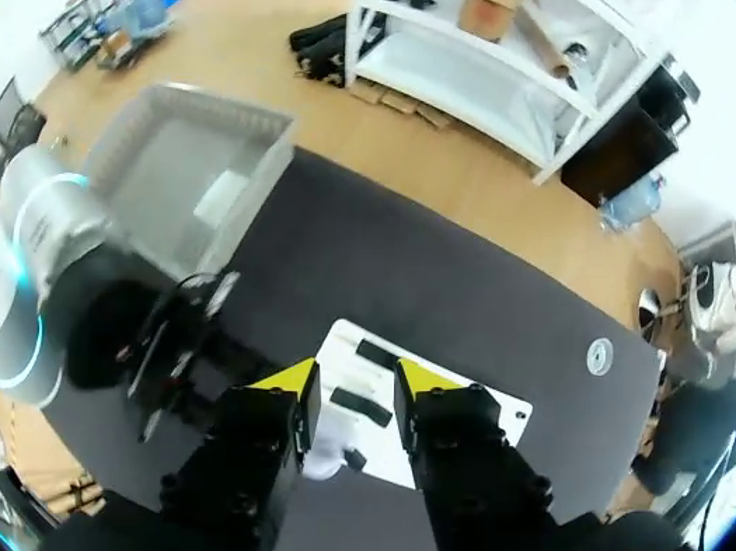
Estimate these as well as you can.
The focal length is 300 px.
- the spot at <296, 205> depth from viewpoint: 0.38 metres.
- the spot at <546, 126> depth from viewpoint: 1.24 metres.
- the spot at <299, 7> depth from viewpoint: 1.55 metres.
- the spot at <488, 386> depth from viewpoint: 0.35 metres.
- the spot at <370, 55> depth from viewpoint: 1.25 metres.
